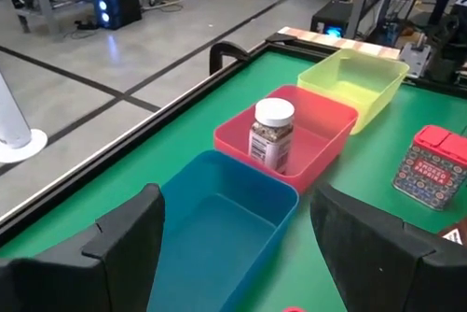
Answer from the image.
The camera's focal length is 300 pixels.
Prompt: The blue bin at (229, 205) is where the spice container at (445, 156) has to end up. Which way does it move, left or right?
Response: left

Prompt: quick one: gripper goes right, does it move away from the pink tray at (324, 117)?
Response: no

Prompt: Would moving the gripper ahead by 0.65 meters leave its fingertips short of the pink tray at (324, 117)?
Response: no

Prompt: As seen in the frame, should the blue bin at (229, 205) be carried up or down to reach the pink tray at (324, 117)?
Response: up

Prompt: With respect to the blue bin at (229, 205), does the spice container at (445, 156) appear down or up in the frame?
Response: up

